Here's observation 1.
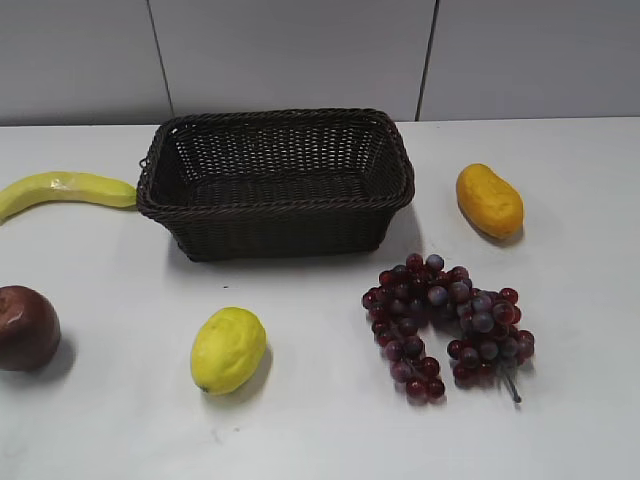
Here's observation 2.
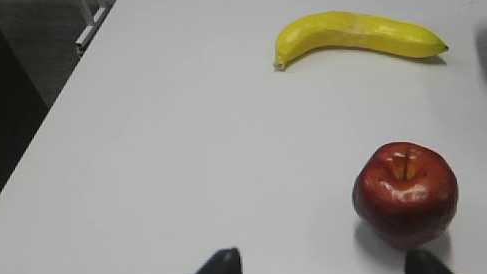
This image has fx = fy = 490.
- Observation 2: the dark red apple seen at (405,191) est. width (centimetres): 7
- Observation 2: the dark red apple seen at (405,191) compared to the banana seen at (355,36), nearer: dark red apple
